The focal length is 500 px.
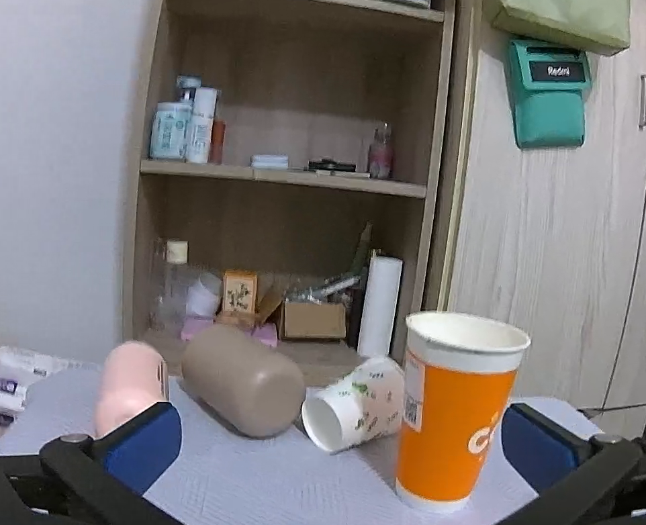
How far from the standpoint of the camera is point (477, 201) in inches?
29.08

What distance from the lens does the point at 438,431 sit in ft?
1.01

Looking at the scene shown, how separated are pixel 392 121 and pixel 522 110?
35.9cm

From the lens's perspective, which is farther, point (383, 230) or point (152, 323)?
point (383, 230)

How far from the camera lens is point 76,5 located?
0.98m

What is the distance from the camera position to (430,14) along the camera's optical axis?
0.74 metres

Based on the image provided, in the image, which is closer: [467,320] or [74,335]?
[467,320]

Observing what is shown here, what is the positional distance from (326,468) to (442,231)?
494mm

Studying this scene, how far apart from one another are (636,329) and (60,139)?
51.41 inches

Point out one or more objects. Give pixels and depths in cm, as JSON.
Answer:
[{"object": "white cloth-covered table", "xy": [263, 481], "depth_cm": 34.6}, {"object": "taupe cup", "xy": [243, 380], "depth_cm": 39.1}, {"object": "pink cup", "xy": [129, 390], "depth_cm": 34.2}, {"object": "wardrobe", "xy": [632, 212], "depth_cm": 77.6}]

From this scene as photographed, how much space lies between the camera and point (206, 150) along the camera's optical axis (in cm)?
79.2

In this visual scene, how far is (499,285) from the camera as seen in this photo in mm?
765

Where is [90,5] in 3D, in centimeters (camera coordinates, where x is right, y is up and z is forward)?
(-55.6, 62.1, 99.1)

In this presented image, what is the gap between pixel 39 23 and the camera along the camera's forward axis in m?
0.98

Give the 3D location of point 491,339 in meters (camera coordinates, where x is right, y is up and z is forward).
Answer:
(0.123, -0.055, 0.348)

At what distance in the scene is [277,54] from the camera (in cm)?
98.4

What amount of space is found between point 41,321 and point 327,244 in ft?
2.40

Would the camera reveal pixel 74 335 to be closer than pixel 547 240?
No
